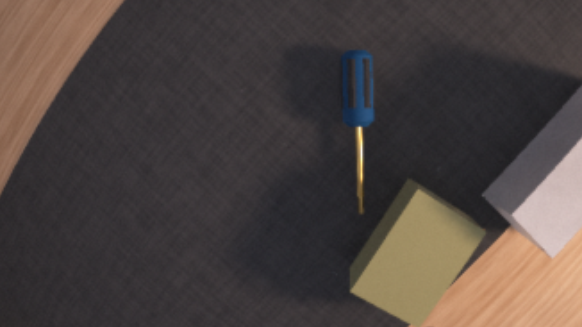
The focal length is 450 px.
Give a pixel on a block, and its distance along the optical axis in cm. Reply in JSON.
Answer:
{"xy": [415, 254], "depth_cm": 22.3}

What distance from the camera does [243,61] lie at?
0.26 m

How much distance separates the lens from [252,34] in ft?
0.83

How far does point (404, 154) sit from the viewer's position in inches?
9.88

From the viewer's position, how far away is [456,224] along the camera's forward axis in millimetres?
218

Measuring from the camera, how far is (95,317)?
0.957ft

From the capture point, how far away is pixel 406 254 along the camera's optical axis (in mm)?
223

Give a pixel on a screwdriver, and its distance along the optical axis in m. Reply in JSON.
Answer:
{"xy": [357, 102], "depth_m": 0.233}

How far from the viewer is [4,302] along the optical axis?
0.993 ft

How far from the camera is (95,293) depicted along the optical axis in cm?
28.9

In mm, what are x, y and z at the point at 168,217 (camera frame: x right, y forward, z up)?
(-77, 274, -32)
